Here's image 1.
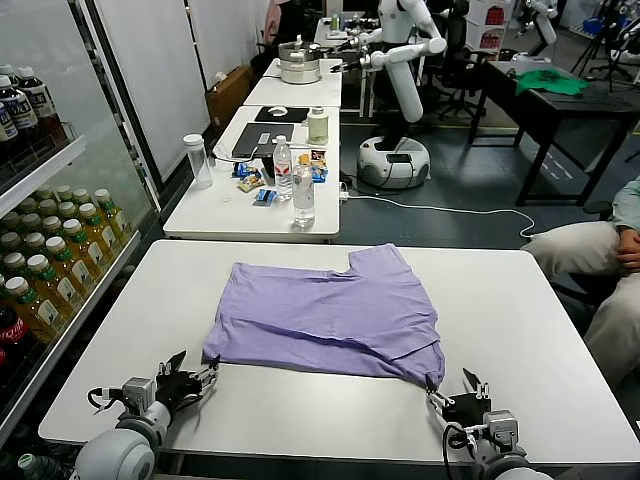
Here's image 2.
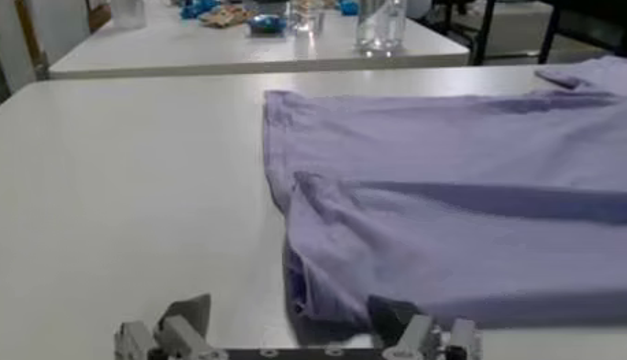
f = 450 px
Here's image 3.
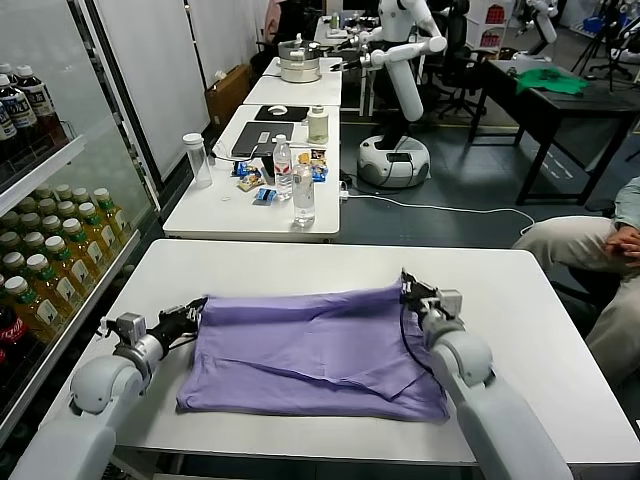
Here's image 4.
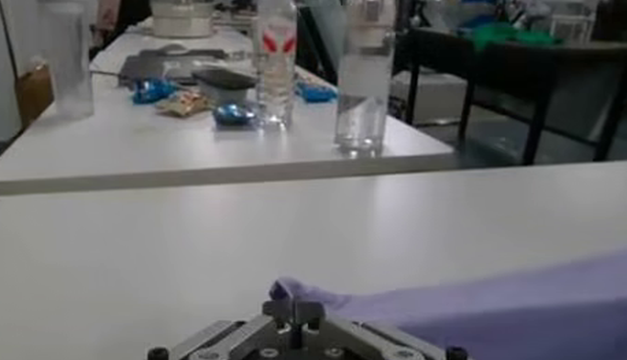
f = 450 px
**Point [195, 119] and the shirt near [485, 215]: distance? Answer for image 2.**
11.0 inches

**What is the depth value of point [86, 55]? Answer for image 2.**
25.2 inches

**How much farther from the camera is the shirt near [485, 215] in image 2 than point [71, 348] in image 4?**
2.2 inches

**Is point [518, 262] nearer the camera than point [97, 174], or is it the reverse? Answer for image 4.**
point [518, 262]

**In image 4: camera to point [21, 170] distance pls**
19.3 inches

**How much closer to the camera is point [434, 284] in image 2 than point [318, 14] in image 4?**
65.8 inches

